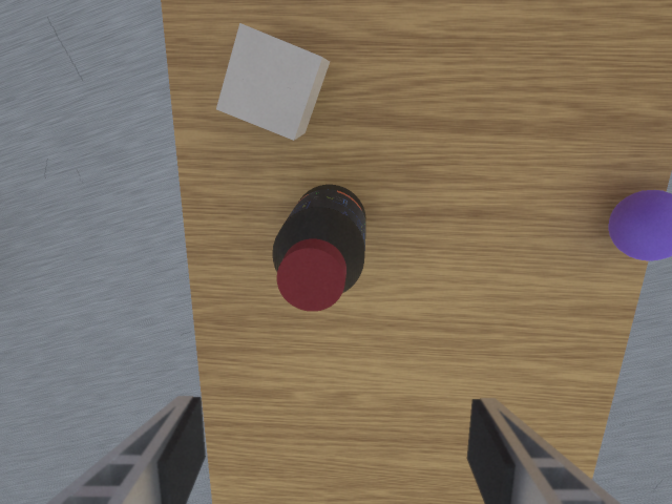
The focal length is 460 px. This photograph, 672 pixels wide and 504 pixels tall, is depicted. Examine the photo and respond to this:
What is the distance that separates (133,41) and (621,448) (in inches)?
16.83

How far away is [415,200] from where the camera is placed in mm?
284

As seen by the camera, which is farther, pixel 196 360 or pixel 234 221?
pixel 196 360

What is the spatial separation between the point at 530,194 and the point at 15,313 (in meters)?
0.366

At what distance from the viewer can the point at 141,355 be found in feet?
1.119

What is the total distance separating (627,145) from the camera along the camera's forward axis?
0.265 m

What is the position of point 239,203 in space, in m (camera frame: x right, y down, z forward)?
(-0.061, -0.031, 0.293)

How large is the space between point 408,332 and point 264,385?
0.114m

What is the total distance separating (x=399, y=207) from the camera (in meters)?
0.286

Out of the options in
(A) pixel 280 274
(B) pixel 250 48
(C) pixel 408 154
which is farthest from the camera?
(C) pixel 408 154

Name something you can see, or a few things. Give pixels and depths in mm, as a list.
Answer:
- ball (643, 225): 244 mm
- bottle (320, 248): 198 mm
- cube (271, 83): 227 mm

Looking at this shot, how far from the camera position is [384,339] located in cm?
31.8

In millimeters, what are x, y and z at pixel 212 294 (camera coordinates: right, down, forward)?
(-85, 29, 316)

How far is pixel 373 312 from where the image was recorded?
312mm

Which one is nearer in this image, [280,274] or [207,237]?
[280,274]

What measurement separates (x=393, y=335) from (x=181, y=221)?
0.531 feet

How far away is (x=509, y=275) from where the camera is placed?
29.6 centimetres

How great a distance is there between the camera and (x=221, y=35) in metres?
0.261
